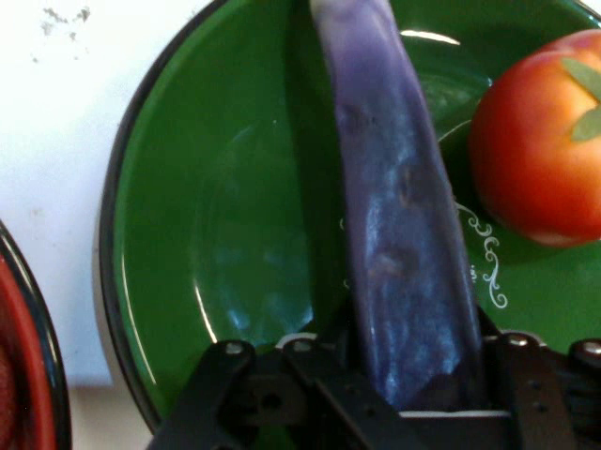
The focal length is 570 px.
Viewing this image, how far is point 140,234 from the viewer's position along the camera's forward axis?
18.2cm

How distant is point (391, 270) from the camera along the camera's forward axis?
0.523ft

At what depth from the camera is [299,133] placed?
0.219 m

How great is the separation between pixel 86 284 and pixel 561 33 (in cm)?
20.3

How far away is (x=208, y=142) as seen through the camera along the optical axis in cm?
20.5

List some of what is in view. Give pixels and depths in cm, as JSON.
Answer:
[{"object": "eggplant", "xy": [404, 233], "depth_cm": 16.1}, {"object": "green plate", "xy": [216, 226], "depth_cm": 20.5}, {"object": "tomato", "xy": [535, 150], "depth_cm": 17.8}]

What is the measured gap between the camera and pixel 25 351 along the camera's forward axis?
6.13 inches

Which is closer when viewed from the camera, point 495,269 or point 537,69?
point 537,69

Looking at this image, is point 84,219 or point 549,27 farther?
point 549,27

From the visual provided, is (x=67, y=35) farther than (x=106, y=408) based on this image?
Yes

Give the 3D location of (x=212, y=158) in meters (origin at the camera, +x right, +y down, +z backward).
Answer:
(-0.032, -0.024, -0.207)

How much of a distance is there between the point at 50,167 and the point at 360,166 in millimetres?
112

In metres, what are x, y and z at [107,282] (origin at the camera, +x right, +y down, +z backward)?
(-0.058, 0.018, -0.171)

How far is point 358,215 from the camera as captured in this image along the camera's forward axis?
16.6 centimetres

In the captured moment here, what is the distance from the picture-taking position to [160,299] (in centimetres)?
18.3

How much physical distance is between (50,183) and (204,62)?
70 millimetres

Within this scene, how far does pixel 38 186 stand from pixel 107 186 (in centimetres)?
3.7

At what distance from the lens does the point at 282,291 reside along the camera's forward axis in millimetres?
205
